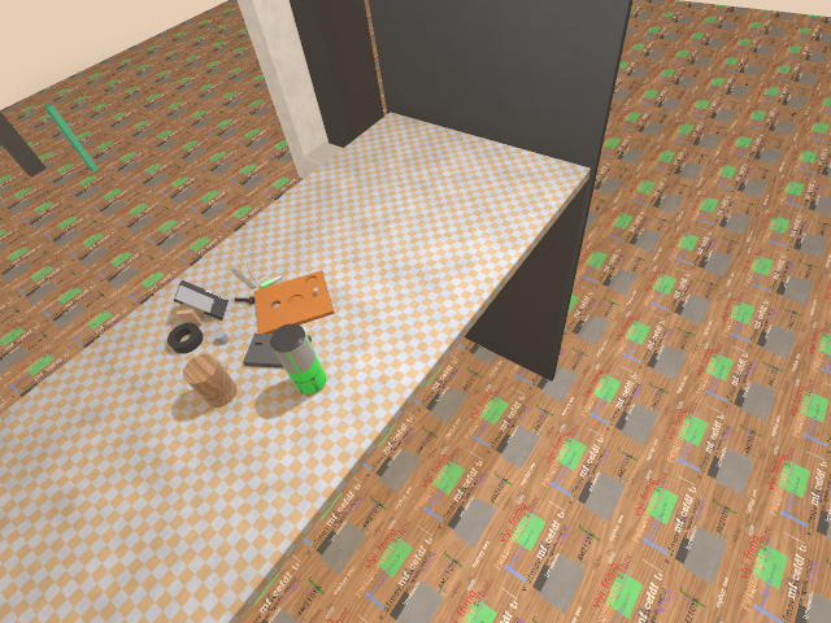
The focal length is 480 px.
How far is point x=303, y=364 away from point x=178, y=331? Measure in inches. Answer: roughly 12.7 inches
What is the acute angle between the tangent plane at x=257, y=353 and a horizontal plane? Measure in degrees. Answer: roughly 0 degrees
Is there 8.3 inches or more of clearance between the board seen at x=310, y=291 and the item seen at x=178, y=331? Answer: nope
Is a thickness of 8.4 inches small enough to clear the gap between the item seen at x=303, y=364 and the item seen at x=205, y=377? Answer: nope
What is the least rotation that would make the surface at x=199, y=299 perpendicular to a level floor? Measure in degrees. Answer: roughly 43 degrees
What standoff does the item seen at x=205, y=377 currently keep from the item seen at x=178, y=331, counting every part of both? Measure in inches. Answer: roughly 3.8 inches
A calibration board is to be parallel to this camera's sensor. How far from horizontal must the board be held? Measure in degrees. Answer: roughly 40 degrees
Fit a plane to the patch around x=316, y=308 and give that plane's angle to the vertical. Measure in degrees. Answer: roughly 89 degrees
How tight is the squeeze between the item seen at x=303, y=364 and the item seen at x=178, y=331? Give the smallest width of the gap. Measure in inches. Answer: roughly 8.7 inches
